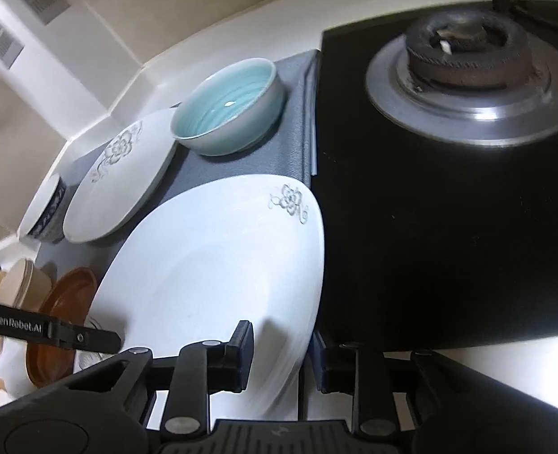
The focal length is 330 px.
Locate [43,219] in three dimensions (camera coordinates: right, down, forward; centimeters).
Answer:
(-34.1, -1.7, 40.0)

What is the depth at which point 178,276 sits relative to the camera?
22.9 cm

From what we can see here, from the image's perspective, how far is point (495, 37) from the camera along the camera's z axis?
8.09 inches

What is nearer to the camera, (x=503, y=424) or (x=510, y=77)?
(x=503, y=424)

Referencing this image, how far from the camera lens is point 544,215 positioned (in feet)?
0.502

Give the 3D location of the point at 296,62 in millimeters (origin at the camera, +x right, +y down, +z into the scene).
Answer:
(20, -194, 363)

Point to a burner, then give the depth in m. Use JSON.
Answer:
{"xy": [470, 61], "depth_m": 0.197}

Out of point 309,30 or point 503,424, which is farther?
point 309,30

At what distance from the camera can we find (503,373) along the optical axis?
5.02 inches

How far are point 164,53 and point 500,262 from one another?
2.026 feet

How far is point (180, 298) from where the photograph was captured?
21.8 centimetres

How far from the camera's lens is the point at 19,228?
1.501 ft

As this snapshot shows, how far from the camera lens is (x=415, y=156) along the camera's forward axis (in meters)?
0.219

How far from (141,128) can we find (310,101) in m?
0.264

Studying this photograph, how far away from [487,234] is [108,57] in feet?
2.060

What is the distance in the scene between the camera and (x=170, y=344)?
19.7 centimetres

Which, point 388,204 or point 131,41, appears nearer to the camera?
point 388,204

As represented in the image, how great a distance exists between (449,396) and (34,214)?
553mm
